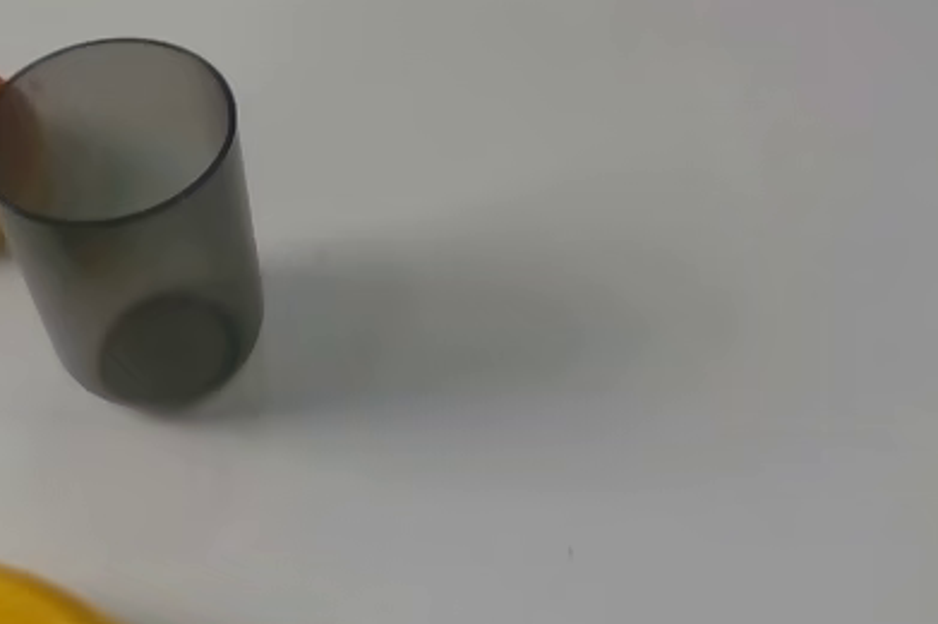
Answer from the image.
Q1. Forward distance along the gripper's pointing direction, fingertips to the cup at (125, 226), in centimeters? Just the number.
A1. 23.9

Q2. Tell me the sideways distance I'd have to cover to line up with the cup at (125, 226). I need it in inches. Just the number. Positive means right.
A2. -3.0

